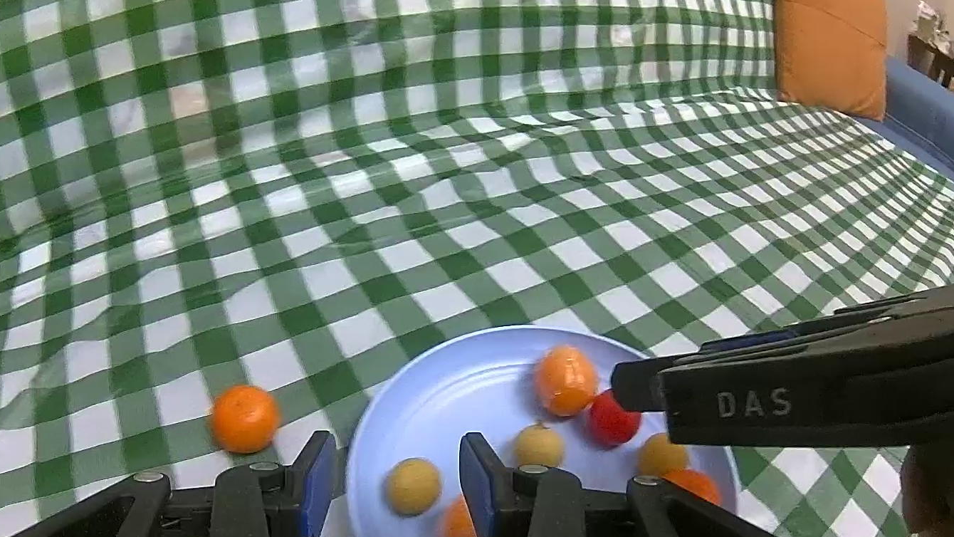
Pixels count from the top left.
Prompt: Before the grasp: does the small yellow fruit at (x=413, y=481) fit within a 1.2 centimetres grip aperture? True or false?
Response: False

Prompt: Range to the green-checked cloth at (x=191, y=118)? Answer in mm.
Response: About 455 millimetres

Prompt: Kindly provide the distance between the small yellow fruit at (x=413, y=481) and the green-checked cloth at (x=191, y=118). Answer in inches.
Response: About 15.7 inches

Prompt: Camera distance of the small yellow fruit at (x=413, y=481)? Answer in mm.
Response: About 242 millimetres

